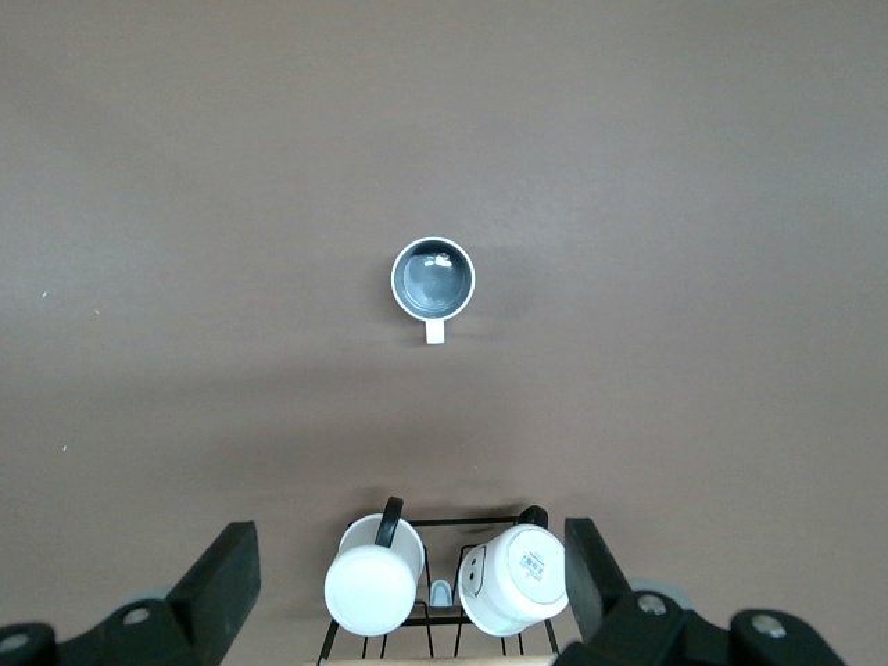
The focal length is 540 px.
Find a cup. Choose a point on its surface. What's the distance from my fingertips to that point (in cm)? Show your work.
Where the fingertips would meet: pixel (412, 530), depth ≈ 16.4 cm
Cup: pixel (433, 271), depth ≈ 60.3 cm
Ahead = object depth − fingertip depth = 60.3 − 16.4 = 43.9 cm
Right of the fingertips ≈ -0.5 cm
Down from the fingertips ≈ -13.1 cm
Total distance = √(ahead² + right² + down²) = √(43.9² + (-0.5)² + (-13.1)²) = 45.8 cm
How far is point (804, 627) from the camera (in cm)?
9.6
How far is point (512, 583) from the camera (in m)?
0.510
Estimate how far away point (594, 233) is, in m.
0.616
